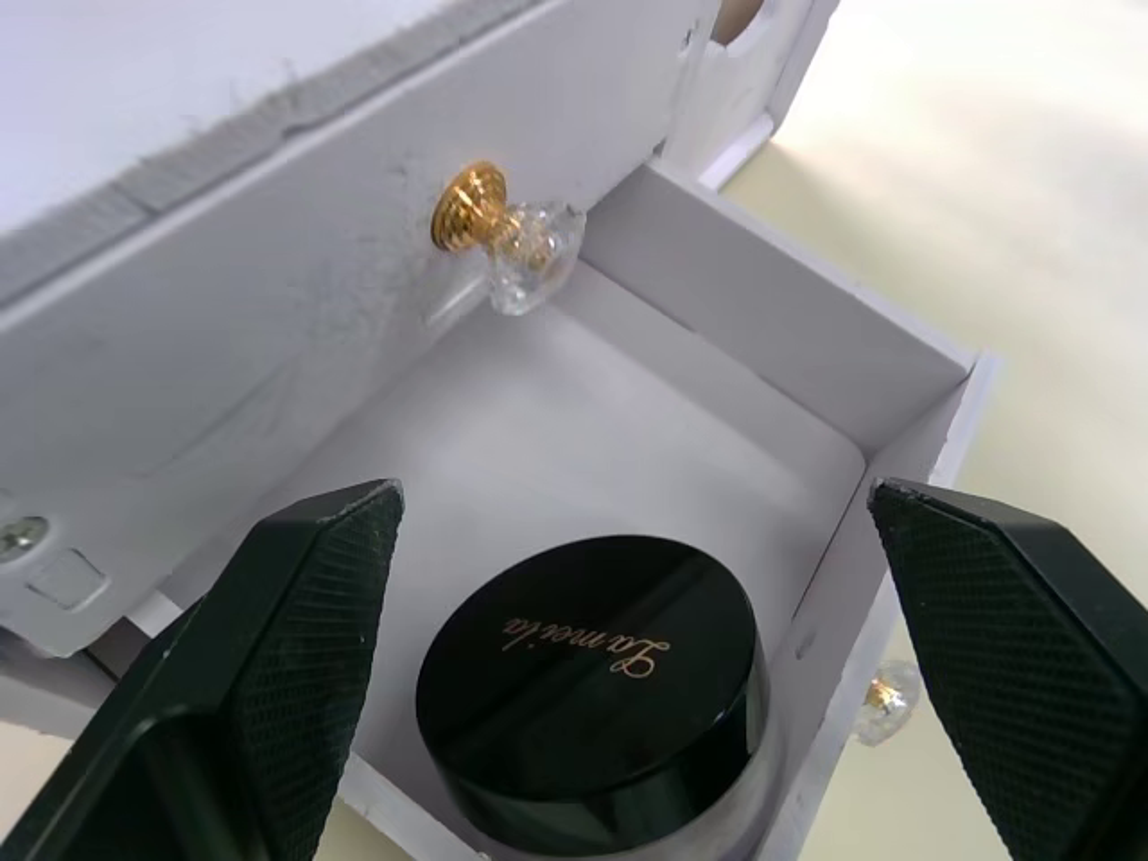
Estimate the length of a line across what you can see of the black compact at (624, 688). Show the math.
True size ~ 4.3 cm
Edge pixels: (426, 746), (760, 650)
Size in pixels = sqrt((760 - 426)**2 + (746 - 650)**2) = 348 px
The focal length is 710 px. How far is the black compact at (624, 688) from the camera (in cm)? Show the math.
Depth = focal length * true size / size in pixels = 710 * 4.3 / 348 = 8.8 cm
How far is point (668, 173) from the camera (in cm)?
15.9
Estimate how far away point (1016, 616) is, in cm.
6.5
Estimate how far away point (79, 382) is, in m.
0.062
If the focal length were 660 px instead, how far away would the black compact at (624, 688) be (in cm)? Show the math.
Depth = focal length * true size / size in pixels = 660 * 4.3 / 348 = 8.2 cm
